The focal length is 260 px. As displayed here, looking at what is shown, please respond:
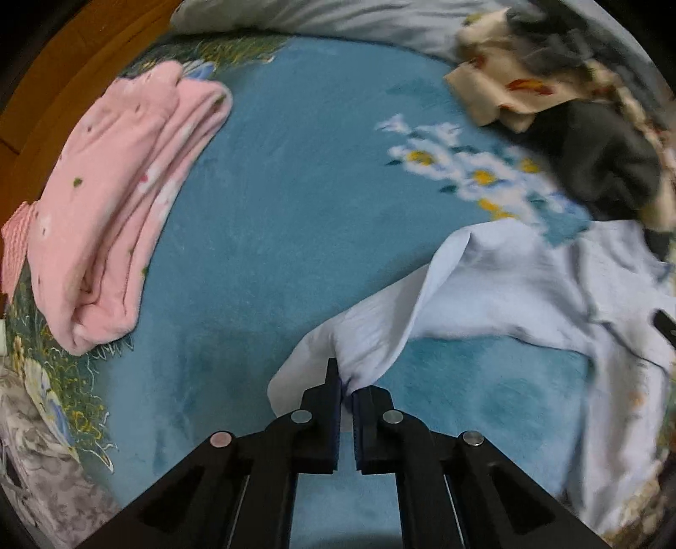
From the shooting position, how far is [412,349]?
171mm

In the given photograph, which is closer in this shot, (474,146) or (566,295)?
(566,295)

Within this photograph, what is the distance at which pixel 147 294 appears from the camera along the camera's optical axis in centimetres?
17.4

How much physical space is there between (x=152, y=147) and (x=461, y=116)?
30.4cm

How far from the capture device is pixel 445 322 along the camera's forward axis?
0.543 feet

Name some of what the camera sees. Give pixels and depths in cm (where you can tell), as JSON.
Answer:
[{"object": "folded pink garment", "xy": [110, 202]}, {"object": "blue flowered blanket", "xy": [275, 210], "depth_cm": 18.6}]

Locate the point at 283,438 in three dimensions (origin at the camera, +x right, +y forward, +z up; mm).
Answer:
(-16, 62, -40)

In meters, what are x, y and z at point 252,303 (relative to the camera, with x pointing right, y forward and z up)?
(-0.064, 0.174, -0.007)

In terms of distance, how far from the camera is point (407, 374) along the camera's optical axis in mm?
167

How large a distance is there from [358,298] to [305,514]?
0.176 metres

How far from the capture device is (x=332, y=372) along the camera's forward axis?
106mm

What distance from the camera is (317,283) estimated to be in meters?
0.177

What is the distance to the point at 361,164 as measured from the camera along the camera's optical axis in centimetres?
19.4

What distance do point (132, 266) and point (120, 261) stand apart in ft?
0.046

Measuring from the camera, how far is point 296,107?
20.5 cm
